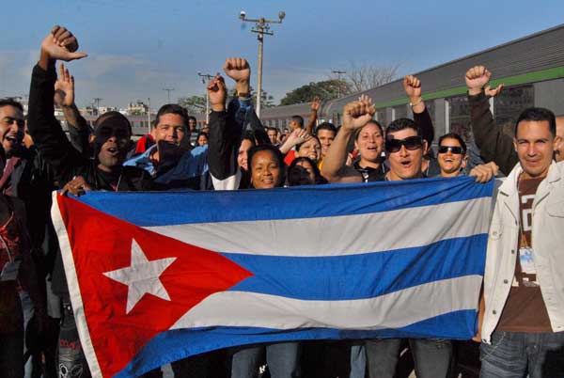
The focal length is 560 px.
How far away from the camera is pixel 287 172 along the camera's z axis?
4.11 meters

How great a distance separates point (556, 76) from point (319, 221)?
643cm

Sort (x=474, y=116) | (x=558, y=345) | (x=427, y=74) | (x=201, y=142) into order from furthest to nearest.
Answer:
1. (x=427, y=74)
2. (x=201, y=142)
3. (x=474, y=116)
4. (x=558, y=345)

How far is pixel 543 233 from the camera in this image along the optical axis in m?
2.96

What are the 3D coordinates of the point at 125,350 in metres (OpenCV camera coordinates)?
(-0.89, 0.92, 3.18)

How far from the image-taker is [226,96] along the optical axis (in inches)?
132

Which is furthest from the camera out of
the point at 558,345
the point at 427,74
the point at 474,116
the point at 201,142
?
the point at 427,74

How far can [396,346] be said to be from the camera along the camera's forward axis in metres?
3.31

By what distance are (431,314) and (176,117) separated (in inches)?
90.5

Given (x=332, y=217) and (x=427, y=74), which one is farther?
(x=427, y=74)

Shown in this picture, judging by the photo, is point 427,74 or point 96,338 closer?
point 96,338

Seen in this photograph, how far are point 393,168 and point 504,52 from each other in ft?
23.6

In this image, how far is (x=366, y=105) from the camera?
3.48 meters

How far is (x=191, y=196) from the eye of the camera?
3.30 metres

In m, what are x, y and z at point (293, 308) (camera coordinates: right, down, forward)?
(0.07, 0.70, 3.25)

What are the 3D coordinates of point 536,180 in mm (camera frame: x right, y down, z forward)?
(1385, -49, 3045)

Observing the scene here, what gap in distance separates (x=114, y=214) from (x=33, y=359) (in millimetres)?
1265

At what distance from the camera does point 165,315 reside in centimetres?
324

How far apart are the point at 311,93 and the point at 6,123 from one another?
67.2m

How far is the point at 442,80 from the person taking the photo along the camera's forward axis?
1212 cm

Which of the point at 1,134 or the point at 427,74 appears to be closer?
the point at 1,134

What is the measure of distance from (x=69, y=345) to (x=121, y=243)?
0.69 meters

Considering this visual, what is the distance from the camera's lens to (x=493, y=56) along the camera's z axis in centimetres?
1004
